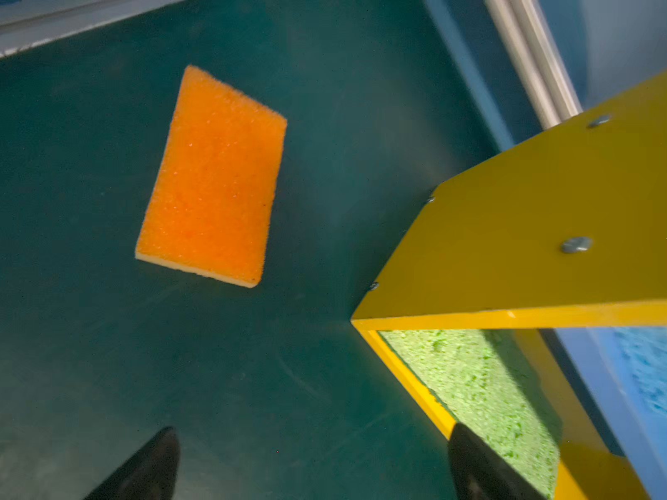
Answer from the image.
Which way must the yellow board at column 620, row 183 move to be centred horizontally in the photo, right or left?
left

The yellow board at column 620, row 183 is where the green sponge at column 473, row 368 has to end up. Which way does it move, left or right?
right

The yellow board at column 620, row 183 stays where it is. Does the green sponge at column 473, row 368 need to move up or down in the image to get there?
up

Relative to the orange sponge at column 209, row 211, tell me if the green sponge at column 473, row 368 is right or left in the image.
right

